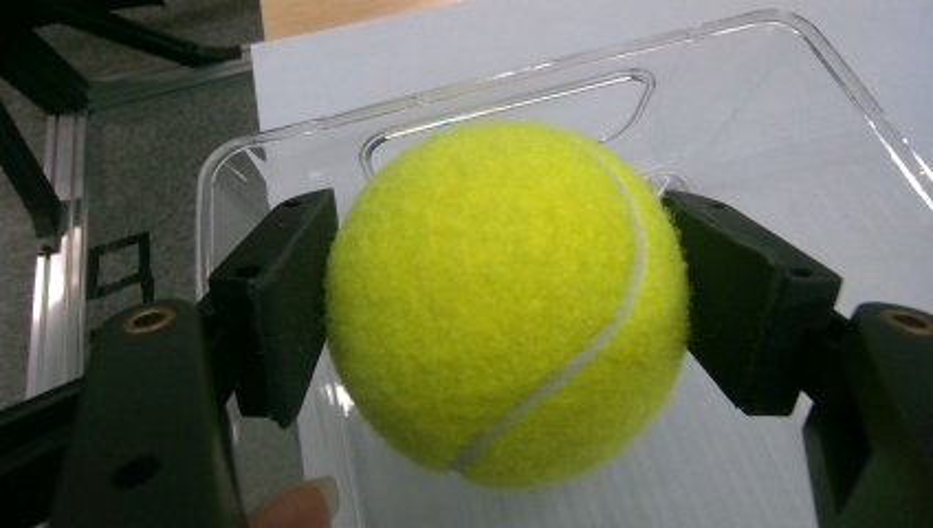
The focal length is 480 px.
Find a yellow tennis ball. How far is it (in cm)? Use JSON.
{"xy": [509, 302], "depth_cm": 7.7}
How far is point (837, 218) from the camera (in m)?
0.185
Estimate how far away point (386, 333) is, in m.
0.083
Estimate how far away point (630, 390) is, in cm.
8.2
